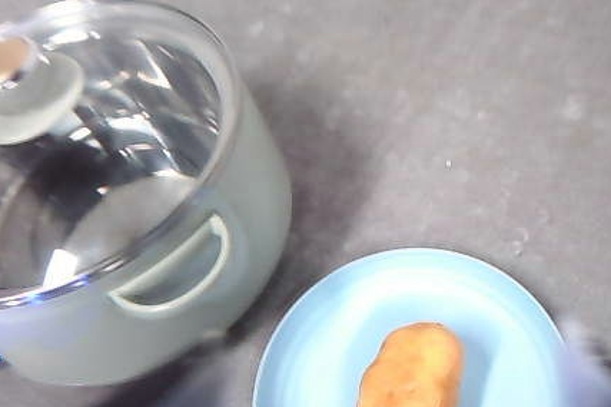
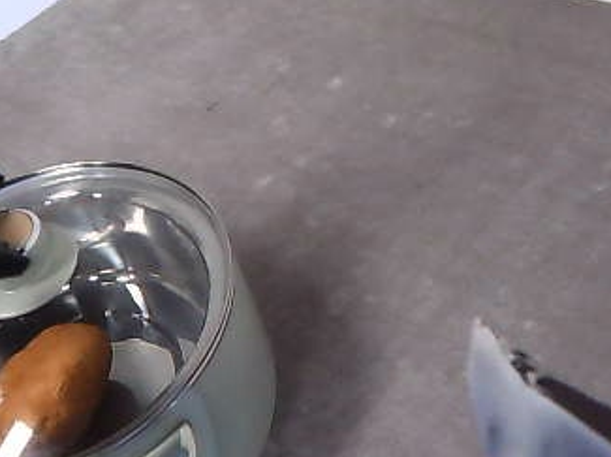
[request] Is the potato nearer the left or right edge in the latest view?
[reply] Left.
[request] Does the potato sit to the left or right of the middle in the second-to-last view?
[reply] Right.
